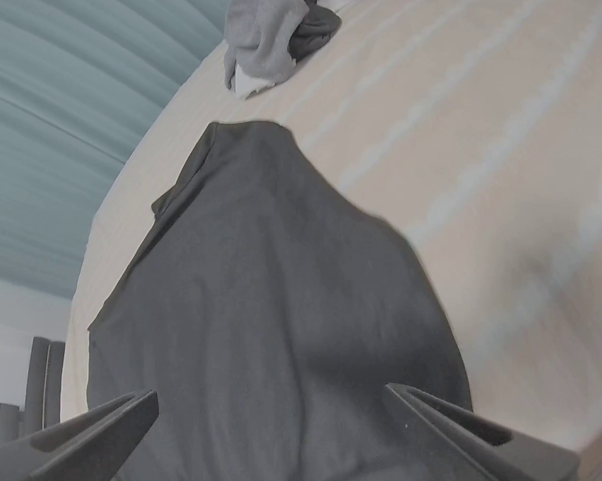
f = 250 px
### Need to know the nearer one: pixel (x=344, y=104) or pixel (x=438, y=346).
Comparing pixel (x=344, y=104) with pixel (x=438, y=346), the nearer to the camera is pixel (x=438, y=346).

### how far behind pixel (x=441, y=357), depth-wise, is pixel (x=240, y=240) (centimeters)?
From the viewpoint, pixel (x=240, y=240) is farther than pixel (x=441, y=357) by approximately 12.6 cm.

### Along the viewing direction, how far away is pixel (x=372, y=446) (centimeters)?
The distance from the camera to pixel (x=372, y=446) is 10.7 cm.

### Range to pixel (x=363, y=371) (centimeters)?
The depth of pixel (x=363, y=371) is 13.1 cm.

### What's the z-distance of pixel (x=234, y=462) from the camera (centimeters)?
Along the camera's viewing axis, pixel (x=234, y=462) is 13.7 cm out.

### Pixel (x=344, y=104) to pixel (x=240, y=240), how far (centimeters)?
Measured point to point, pixel (x=344, y=104) and pixel (x=240, y=240) are 17.9 cm apart.

